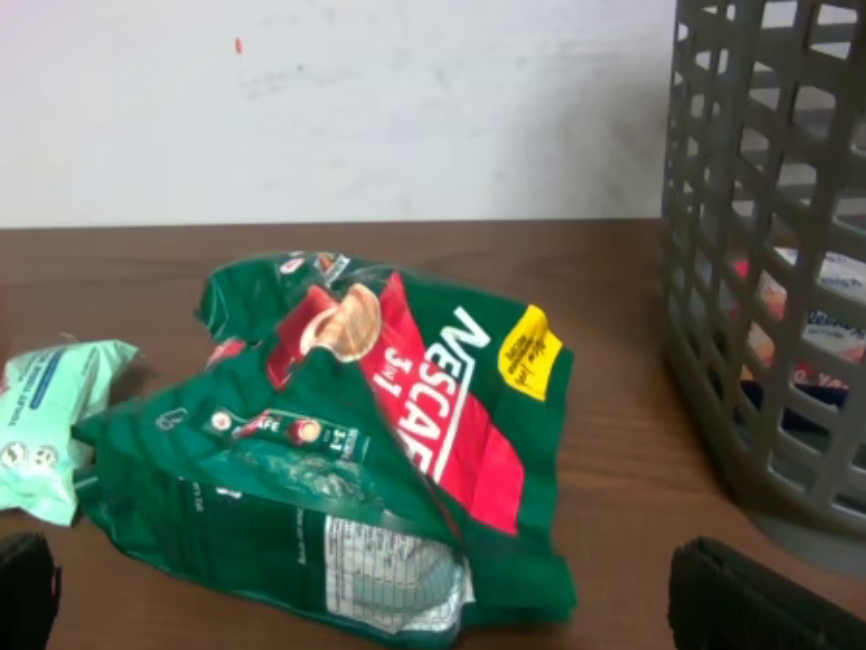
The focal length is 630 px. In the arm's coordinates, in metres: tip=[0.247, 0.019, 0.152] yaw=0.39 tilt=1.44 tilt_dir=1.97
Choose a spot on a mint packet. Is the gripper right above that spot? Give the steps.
Mint packet: at (26, 454)
Where the gripper would land: below the picture
Gap right in the picture ~ -0.187 m
Gap up in the picture ~ 0.181 m
Picture right, in the arm's axes = (cos(yaw), sin(yaw)) = (cos(0.39), sin(0.39)) = (0.925, 0.380)
Picture up, in the arm's axes = (-sin(yaw), cos(yaw)) = (-0.380, 0.925)
Move = gap right * picture right + gap up * picture up = -0.187 * (0.925, 0.380) + 0.181 * (-0.380, 0.925) = (-0.242, 0.096) m
Target = tip + move = (0.247, 0.019) + (-0.242, 0.096) = (0.005, 0.115) m
Length of the move = sqrt((-0.242)**2 + 0.096**2) = 0.260 m
Lined up (within 0.02 m)? 0.260 >= 0.02, so no
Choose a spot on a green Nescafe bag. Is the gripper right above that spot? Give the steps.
Green Nescafe bag: at (326, 481)
Where the gripper would land: below the picture
Gap right in the picture ~ -0.019 m
Gap up in the picture ~ 0.106 m
Picture right, in the arm's axes = (cos(yaw), sin(yaw)) = (cos(0.39), sin(0.39)) = (0.925, 0.380)
Picture up, in the arm's axes = (-sin(yaw), cos(yaw)) = (-0.380, 0.925)
Move = gap right * picture right + gap up * picture up = -0.019 * (0.925, 0.380) + 0.106 * (-0.380, 0.925) = (-0.058, 0.091) m
Target = tip + move = (0.247, 0.019) + (-0.058, 0.091) = (0.189, 0.110) m
Length of the move = sqrt((-0.058)**2 + 0.091**2) = 0.108 m
Lined up (within 0.02 m)? 0.108 >= 0.02, so no
